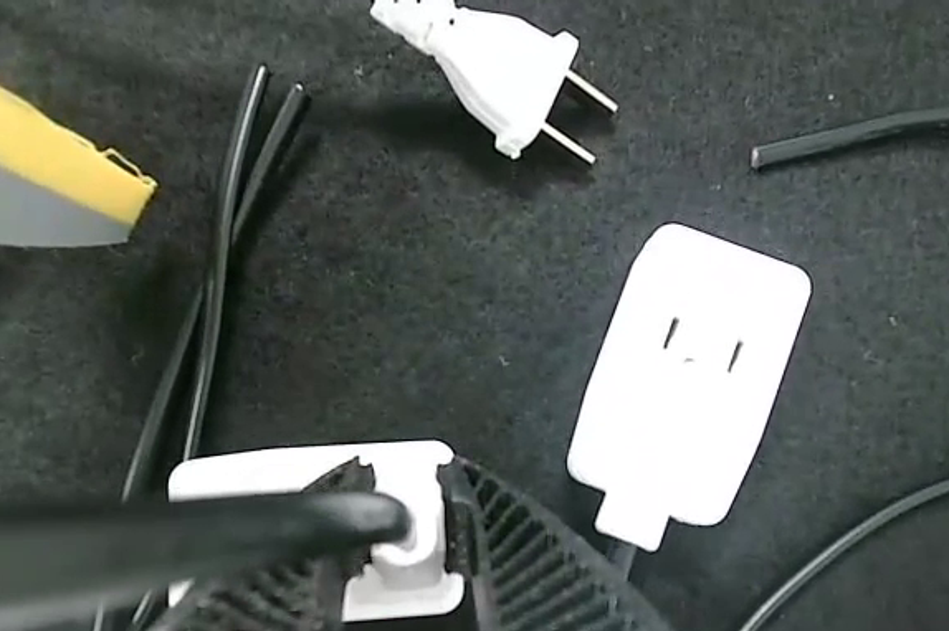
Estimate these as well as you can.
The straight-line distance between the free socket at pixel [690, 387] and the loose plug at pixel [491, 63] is 0.07 m.
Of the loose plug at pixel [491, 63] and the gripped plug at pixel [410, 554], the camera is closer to the gripped plug.
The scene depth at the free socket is 0.13 m.
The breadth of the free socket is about 0.03 m.
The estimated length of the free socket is 0.06 m.
